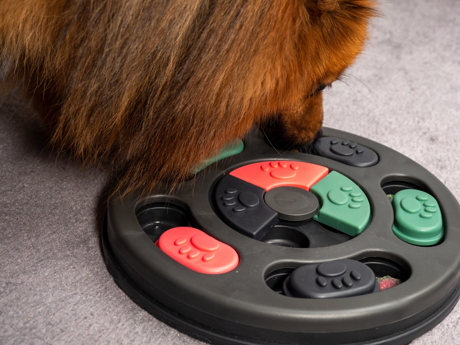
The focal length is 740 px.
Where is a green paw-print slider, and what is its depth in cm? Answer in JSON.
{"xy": [341, 204], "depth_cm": 50.6}
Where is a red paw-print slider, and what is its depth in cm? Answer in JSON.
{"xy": [281, 174], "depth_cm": 53.3}
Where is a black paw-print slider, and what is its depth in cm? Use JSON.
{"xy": [330, 280], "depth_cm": 44.1}
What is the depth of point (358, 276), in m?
0.441
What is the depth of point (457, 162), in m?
0.636
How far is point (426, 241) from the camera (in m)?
0.480
